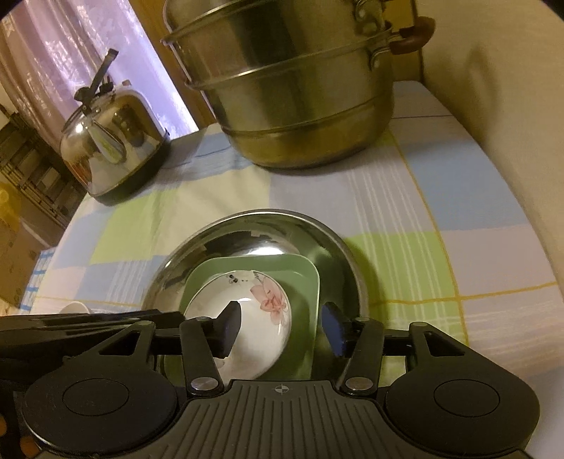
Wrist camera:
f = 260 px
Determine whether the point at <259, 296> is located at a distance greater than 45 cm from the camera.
nope
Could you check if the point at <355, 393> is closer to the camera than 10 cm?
yep
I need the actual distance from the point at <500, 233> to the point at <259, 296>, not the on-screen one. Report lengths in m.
0.239 m
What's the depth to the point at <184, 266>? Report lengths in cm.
26.0 cm
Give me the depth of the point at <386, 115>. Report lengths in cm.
28.2 cm
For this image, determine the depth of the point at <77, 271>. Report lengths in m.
0.377 m
